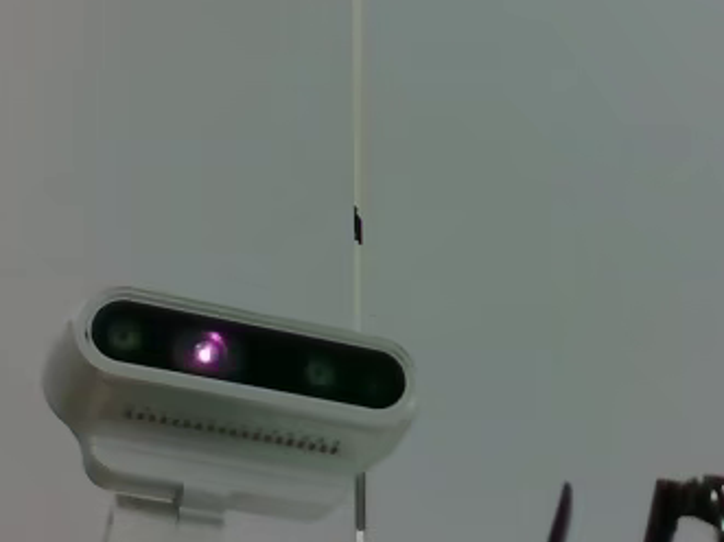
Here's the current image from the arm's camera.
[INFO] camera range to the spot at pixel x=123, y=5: 0.697m
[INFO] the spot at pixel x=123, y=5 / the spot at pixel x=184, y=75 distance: 0.047m
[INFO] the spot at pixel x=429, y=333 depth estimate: 0.714m
